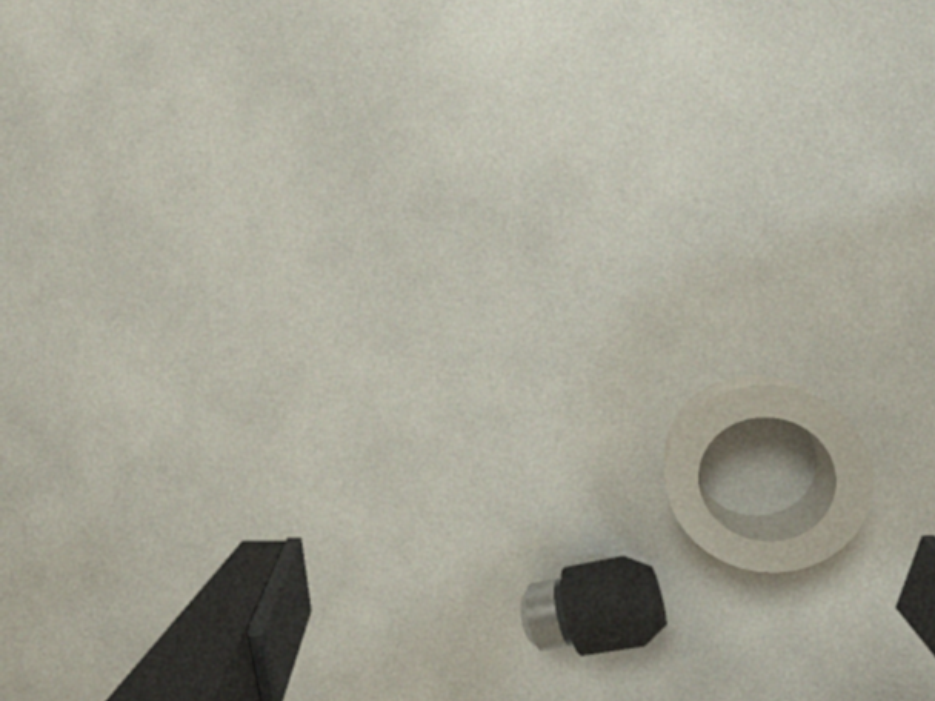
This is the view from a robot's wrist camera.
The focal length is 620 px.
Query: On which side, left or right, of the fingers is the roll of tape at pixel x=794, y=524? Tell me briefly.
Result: Right.
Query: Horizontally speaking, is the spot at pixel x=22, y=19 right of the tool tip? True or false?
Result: False
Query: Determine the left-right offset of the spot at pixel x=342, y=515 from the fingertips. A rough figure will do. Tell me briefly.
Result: 0.07 meters to the left or so.
